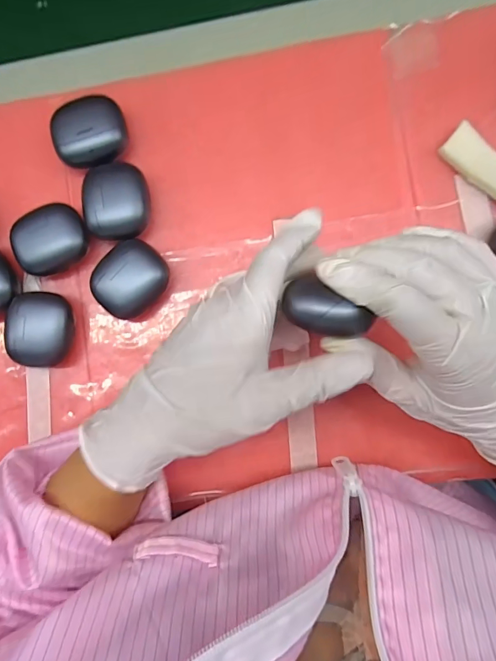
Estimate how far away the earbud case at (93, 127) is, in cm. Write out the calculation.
Opposite edges: (50, 132), (127, 132)
True span ≈ 6.0 cm
Span in pixels = 127 - 50 = 77 px
Focal length ≈ 410 px
Depth = focal length × true span / span in pixels = 410 × 6.0 / 77 = 31.9 cm
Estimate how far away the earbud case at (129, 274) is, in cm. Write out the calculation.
Opposite edges: (156, 250), (102, 307)
True span ≈ 5.9 cm
Span in pixels = √((156 - 102)² + (307 - 250)²) = 79 px
Depth = focal length × true span / span in pixels = 410 × 5.9 / 79 = 30.6 cm
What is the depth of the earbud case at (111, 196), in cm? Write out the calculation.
Opposite edges: (117, 161), (116, 240)
True span ≈ 6.0 cm
Span in pixels = √((117 - 116)² + (240 - 161)²) = 79 px
Depth = focal length × true span / span in pixels = 410 × 6.0 / 79 = 31.1 cm
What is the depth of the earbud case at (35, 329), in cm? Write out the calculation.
Opposite edges: (38, 291), (38, 368)
True span ≈ 5.9 cm
Span in pixels = 368 - 291 = 77 px
Depth = focal length × true span / span in pixels = 410 × 5.9 / 77 = 31.4 cm
